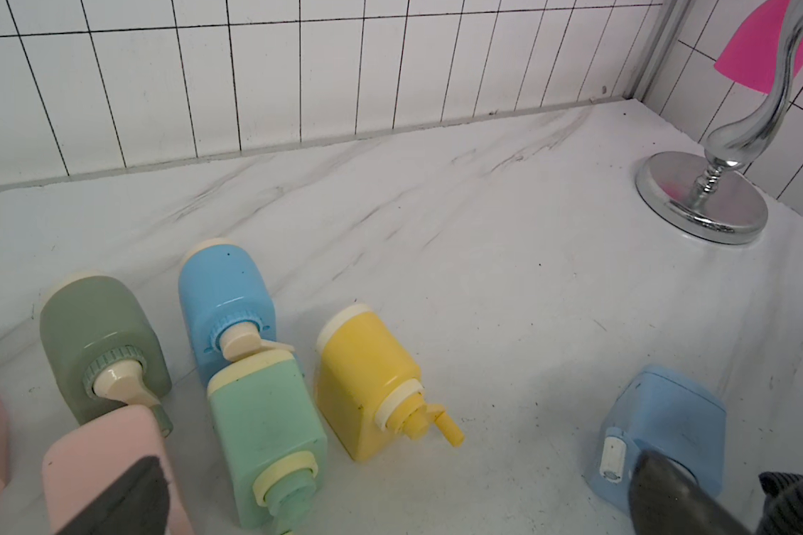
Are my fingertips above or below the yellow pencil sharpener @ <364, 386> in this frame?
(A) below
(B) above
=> (A)
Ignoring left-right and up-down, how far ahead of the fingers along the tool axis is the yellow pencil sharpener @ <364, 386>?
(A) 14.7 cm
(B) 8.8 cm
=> (A)
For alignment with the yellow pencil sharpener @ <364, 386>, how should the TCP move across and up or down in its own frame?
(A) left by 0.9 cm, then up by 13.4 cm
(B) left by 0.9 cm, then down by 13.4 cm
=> (B)
